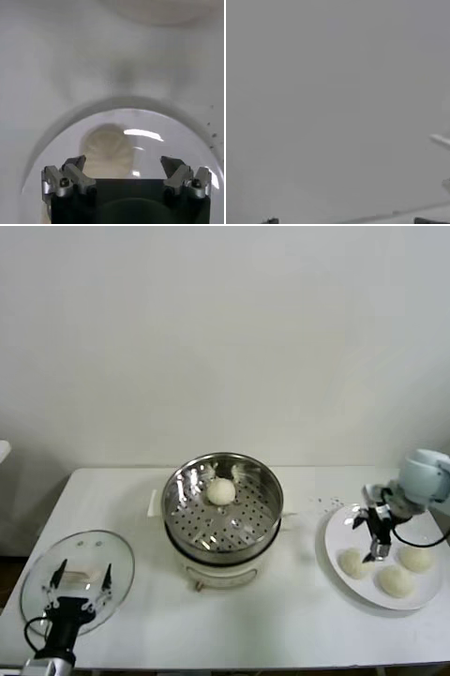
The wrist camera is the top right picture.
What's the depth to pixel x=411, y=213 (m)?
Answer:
I'd say 0.657 metres.
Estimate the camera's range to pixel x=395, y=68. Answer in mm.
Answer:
Somewhere near 653 millimetres.
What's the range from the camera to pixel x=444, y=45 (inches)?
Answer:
Somewhere near 25.6 inches.
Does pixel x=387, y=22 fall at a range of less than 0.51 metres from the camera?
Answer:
no
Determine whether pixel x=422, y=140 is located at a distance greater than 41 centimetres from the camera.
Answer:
yes
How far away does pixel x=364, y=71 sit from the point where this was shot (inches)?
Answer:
About 25.7 inches.
